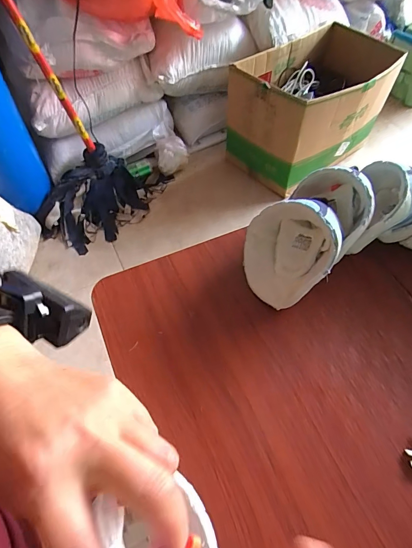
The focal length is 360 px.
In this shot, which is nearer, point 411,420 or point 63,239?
point 411,420

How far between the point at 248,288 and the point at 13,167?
981 millimetres

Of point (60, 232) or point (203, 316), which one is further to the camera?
point (60, 232)

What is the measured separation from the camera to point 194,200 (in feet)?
4.018

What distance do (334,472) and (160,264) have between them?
24.2cm

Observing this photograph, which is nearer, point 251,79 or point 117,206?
point 251,79

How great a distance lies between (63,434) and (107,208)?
1053 millimetres

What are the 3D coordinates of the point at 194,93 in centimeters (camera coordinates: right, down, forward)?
(-4.0, -63.1, 127.1)

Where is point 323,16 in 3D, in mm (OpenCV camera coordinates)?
(421, -926, 1298)

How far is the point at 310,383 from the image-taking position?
0.314m

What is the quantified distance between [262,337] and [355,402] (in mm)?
94

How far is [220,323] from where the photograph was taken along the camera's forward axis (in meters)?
0.343

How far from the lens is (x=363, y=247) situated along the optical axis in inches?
14.39

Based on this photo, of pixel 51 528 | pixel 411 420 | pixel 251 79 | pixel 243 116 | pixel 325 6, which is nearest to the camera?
pixel 51 528

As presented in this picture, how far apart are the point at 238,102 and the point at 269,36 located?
0.838 feet

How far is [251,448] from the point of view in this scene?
0.285 metres

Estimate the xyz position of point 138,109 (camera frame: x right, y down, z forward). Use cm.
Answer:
(-22.5, -55.0, 121.6)

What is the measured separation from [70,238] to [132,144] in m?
0.397

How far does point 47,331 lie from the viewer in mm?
253

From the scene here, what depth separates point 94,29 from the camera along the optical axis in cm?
101.5

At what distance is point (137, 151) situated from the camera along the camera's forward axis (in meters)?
1.268

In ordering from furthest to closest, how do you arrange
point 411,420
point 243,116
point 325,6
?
point 325,6
point 243,116
point 411,420

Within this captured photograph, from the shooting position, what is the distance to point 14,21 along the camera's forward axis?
2.969 feet
